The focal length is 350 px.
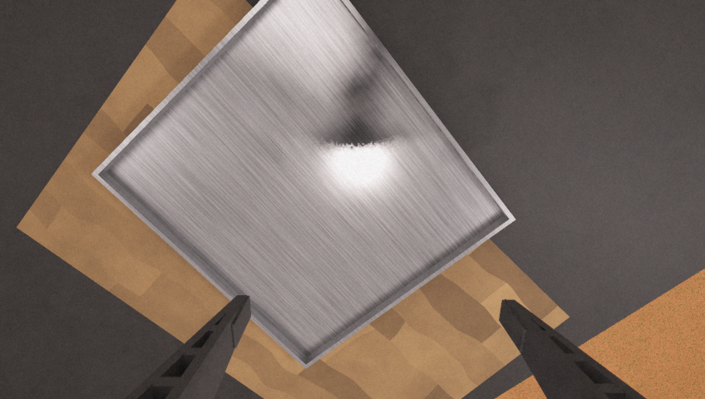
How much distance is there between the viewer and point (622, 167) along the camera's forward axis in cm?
27.7

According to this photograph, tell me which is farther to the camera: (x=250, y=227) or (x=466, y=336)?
(x=466, y=336)

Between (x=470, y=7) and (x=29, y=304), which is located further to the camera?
(x=29, y=304)

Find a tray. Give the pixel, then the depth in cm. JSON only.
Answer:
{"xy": [305, 175], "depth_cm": 27.6}

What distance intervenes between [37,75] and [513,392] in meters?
1.819

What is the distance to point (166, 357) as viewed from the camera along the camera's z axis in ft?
1.093

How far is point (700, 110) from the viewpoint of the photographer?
0.264 m

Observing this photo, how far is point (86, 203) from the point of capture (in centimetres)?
28.7

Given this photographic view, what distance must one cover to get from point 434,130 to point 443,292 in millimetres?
143

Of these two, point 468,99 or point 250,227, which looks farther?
point 250,227

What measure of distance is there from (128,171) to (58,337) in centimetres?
18.7

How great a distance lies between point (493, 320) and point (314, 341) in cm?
16.4

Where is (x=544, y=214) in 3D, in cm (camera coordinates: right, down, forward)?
(15.8, 1.2, 28.9)

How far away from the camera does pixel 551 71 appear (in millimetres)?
256

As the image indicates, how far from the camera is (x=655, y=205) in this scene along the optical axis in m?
0.287

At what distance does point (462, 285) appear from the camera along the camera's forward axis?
30.9cm

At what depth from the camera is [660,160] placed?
0.275 m

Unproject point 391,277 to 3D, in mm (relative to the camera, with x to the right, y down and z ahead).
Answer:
(34, 67, 303)
